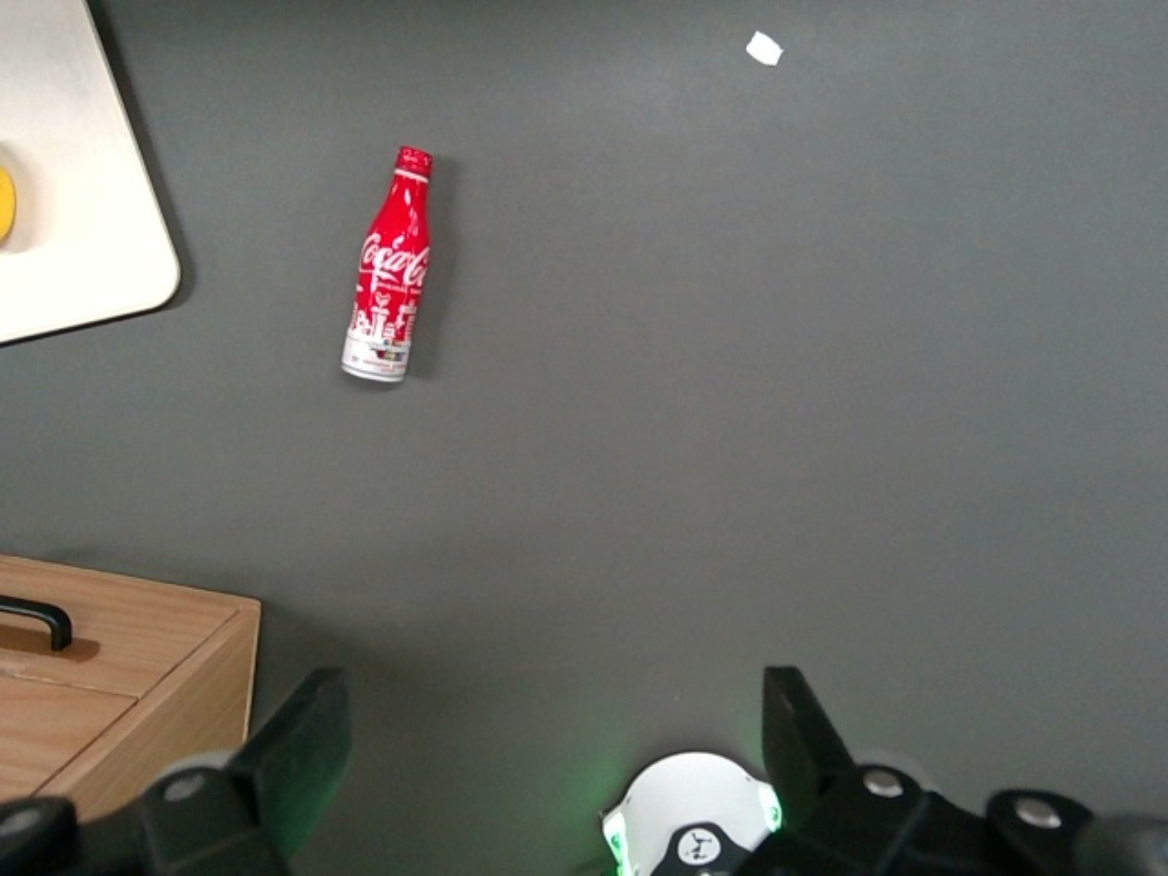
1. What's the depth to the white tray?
592 mm.
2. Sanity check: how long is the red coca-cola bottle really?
191 mm.
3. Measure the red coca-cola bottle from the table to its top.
43 mm.
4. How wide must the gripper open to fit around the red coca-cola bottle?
54 mm.
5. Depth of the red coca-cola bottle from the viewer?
564 mm.
